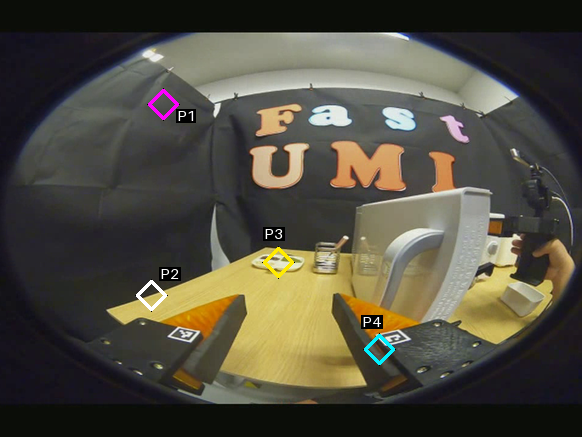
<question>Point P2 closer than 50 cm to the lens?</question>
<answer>Yes</answer>
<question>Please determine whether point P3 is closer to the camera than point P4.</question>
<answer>No</answer>
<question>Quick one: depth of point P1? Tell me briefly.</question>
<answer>66.8 cm.</answer>
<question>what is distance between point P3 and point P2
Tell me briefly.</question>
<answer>Roughly 41.0 cm in a straight line.</answer>
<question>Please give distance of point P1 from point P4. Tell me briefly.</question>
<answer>I get 118.1 cm.</answer>
